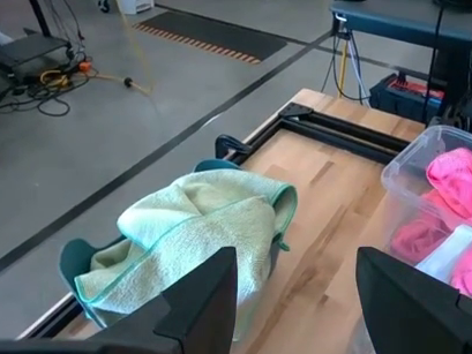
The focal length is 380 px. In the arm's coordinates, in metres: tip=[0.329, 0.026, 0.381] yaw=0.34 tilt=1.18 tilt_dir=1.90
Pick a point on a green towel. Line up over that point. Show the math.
Green towel: at (205, 220)
Going straight down, the gripper lands: below the picture
Error right in the picture ≈ -0.068 m
Error up in the picture ≈ 0.207 m
Picture right, in the arm's axes = (cos(yaw), sin(yaw)) = (cos(0.34), sin(0.34)) = (0.943, 0.333)
Picture up, in the arm's axes = (-sin(yaw), cos(yaw)) = (-0.333, 0.943)
Move = error right × picture right + error up × picture up = -0.068 × (0.943, 0.333) + 0.207 × (-0.333, 0.943) = (-0.133, 0.173) m
New position = tip + move = (0.329, 0.026) + (-0.133, 0.173) = (0.196, 0.199) m
Length of the move = √((-0.133)² + 0.173²) = 0.218 m
Lined up already (within 0.02 m)? 0.218 ≥ 0.02, so no
